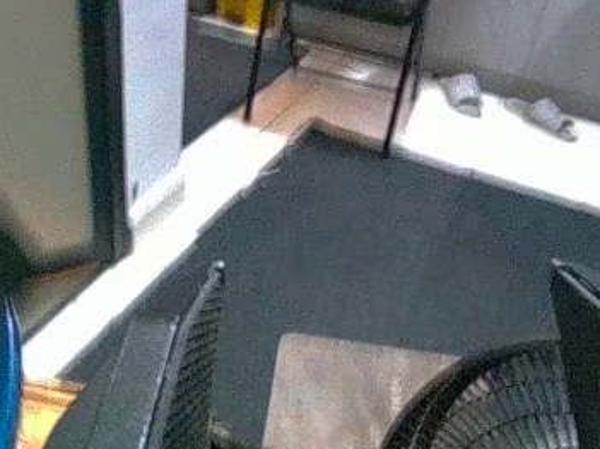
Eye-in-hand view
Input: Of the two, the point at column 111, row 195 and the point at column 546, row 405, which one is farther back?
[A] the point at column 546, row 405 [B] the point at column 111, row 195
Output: B
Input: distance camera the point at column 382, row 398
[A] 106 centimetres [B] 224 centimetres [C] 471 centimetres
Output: A
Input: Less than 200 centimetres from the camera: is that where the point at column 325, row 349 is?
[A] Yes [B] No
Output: A
